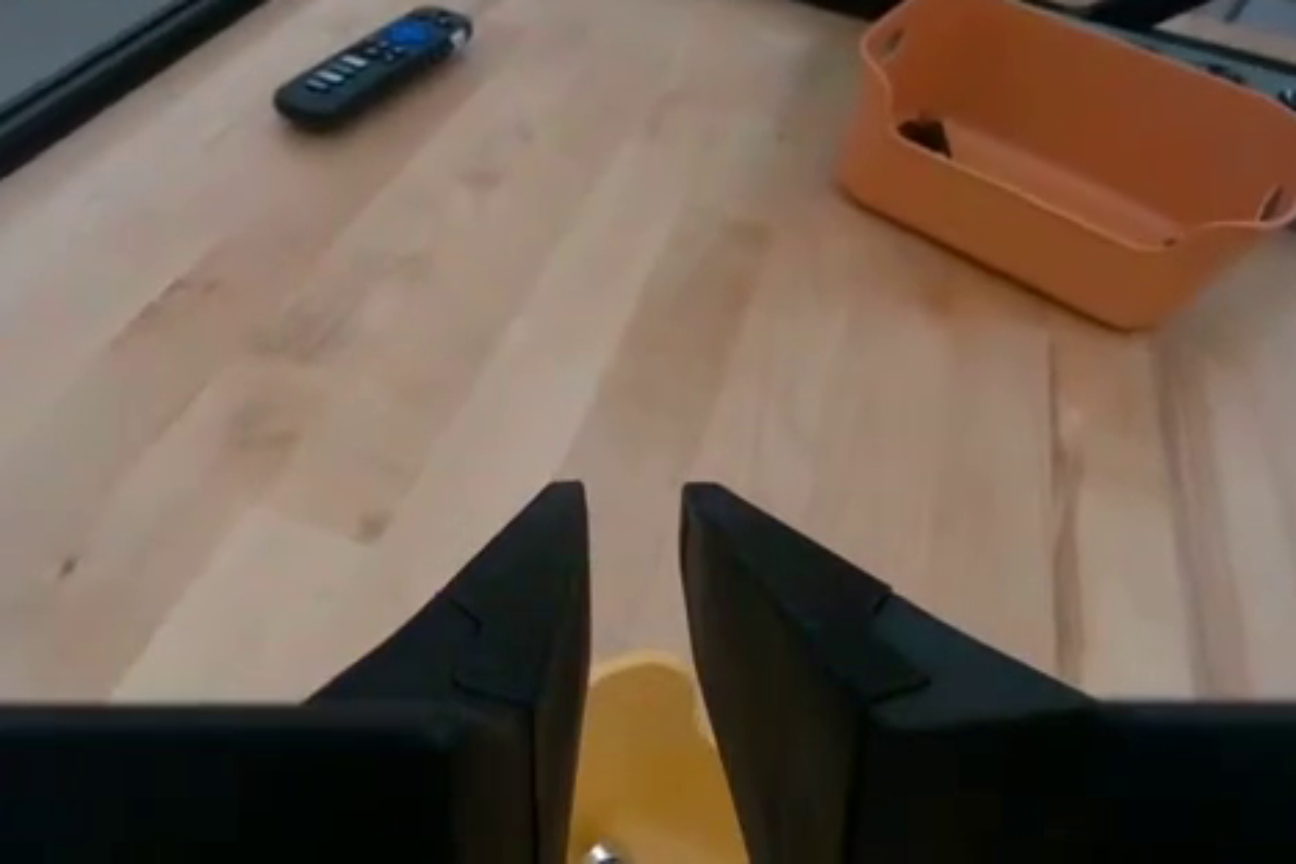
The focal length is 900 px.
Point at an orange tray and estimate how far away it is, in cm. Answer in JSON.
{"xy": [1122, 170], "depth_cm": 50.4}
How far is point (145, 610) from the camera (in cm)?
28.3
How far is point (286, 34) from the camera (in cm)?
53.6
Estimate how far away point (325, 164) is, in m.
0.453
